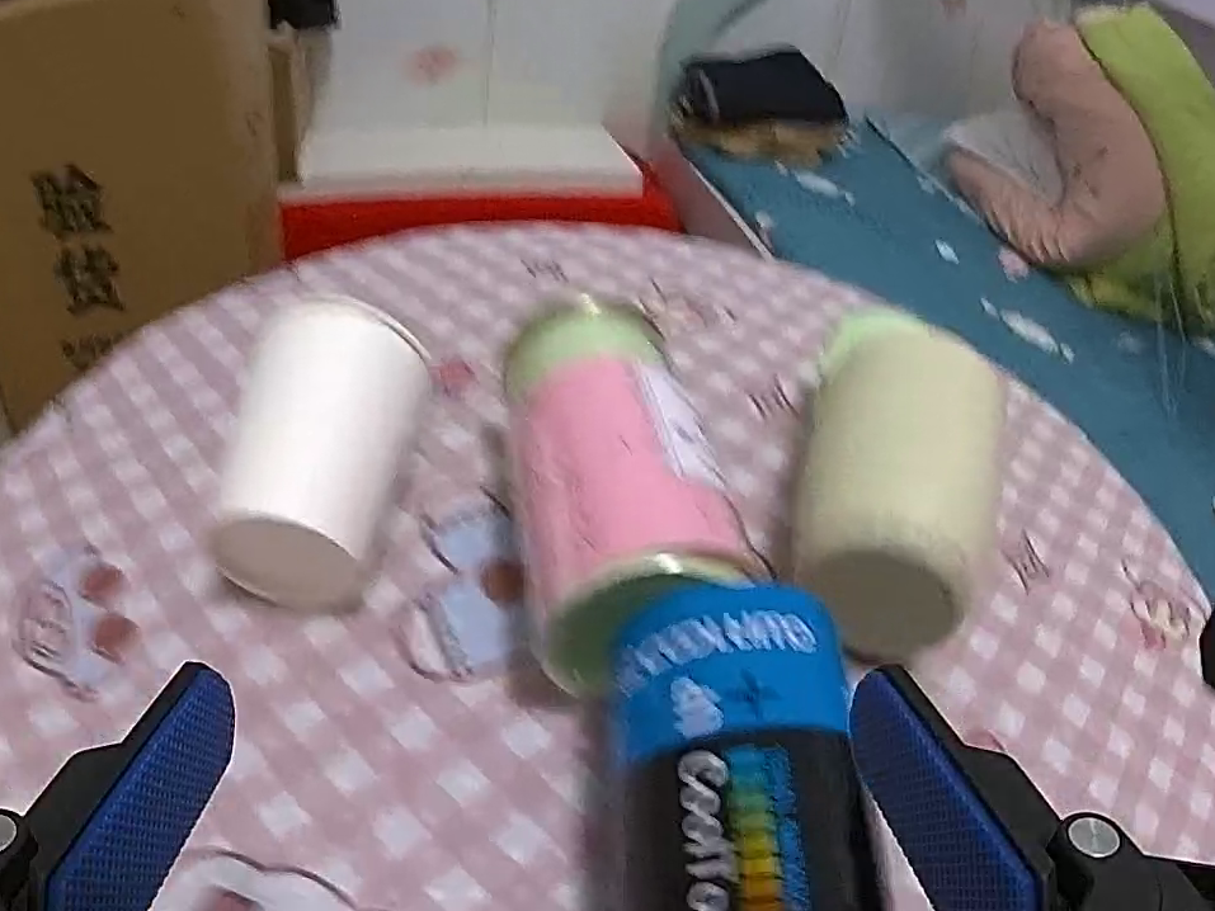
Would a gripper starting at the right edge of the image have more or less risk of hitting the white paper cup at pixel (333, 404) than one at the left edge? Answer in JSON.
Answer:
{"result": "less"}
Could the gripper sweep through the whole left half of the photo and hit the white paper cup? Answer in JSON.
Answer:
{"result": "yes"}
